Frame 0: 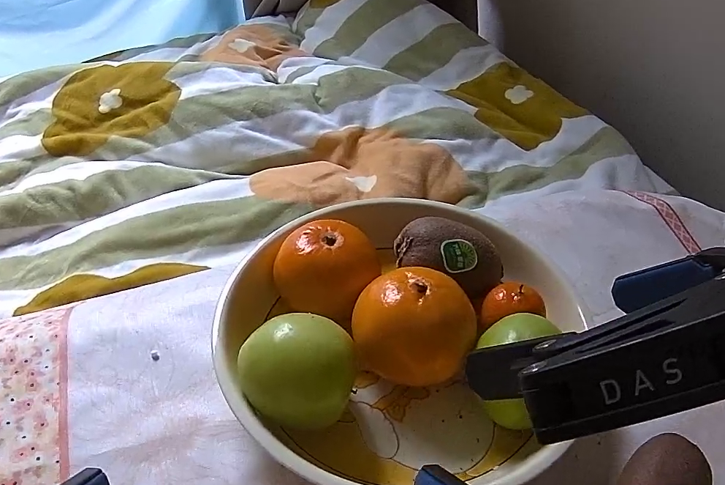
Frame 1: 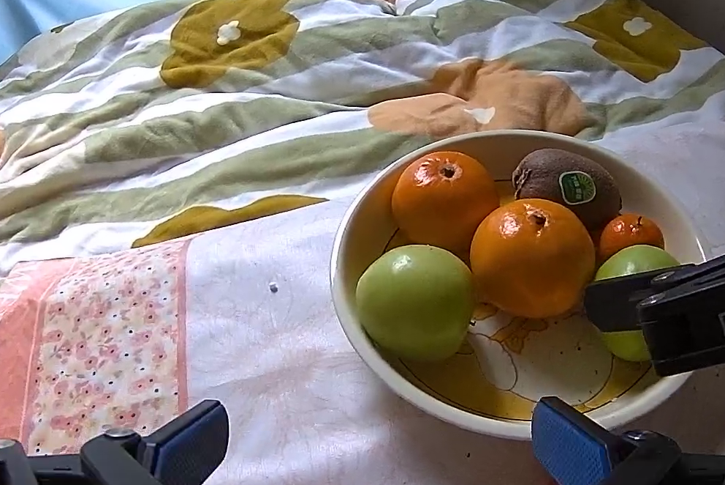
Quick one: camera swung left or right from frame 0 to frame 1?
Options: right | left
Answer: left
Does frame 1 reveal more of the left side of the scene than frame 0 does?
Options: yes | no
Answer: yes
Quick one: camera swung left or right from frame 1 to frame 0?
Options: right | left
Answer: right
